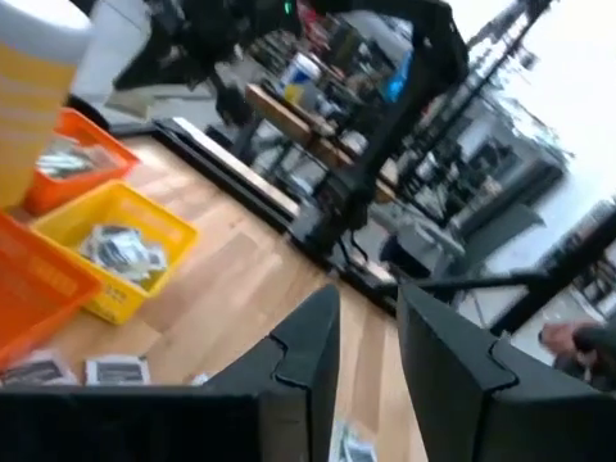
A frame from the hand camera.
how far do the fingers have to go forward to get to the orange basket at pixel (1,288)
(Unit: centimeters) No need to be exact. Number only.
Answer: 21
Exercise: find the lateral displacement from the fingertips to the orange basket at pixel (1,288). (Unit: centimeters) No need to be exact.
Answer: 28 to the left
